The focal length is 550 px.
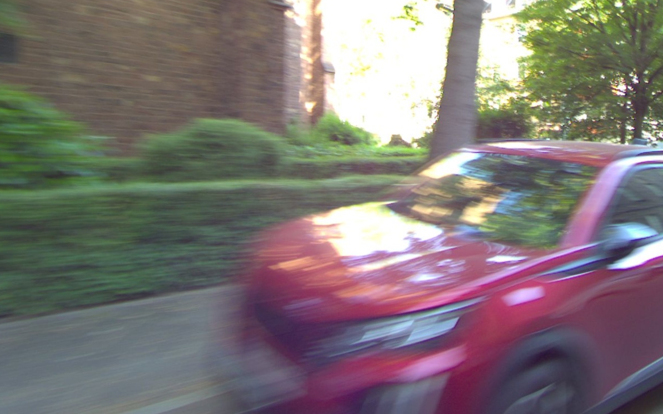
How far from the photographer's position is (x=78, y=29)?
11.6m

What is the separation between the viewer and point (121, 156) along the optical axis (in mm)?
8478

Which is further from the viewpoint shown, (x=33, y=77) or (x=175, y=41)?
(x=175, y=41)

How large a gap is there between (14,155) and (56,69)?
7.28 metres

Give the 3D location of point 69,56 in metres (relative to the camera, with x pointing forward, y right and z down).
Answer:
(11.54, -5.39, -3.01)

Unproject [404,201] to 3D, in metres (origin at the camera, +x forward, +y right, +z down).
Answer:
(3.59, 0.49, -0.04)

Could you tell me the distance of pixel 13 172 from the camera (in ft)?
16.9

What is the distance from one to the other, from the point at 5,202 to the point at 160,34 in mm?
9056

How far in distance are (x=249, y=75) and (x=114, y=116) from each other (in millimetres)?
3021

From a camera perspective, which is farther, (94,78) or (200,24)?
(200,24)

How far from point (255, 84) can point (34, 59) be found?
4.43 metres

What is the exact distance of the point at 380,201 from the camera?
3.78 m

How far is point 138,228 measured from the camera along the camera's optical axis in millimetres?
4980

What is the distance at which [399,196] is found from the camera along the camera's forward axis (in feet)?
12.3

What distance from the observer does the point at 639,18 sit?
14662 mm

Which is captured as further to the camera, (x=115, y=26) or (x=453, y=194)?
(x=115, y=26)

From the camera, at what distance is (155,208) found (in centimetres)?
508

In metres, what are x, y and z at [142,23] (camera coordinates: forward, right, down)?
(12.32, -4.19, -3.95)

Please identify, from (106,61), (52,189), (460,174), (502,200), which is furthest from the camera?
(106,61)

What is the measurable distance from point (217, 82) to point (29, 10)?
4.10 metres

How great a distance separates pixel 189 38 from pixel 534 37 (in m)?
9.68

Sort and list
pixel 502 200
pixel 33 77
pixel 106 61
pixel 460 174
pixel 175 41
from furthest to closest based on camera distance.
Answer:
1. pixel 175 41
2. pixel 106 61
3. pixel 33 77
4. pixel 502 200
5. pixel 460 174

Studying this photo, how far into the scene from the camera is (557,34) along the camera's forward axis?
16.7 m
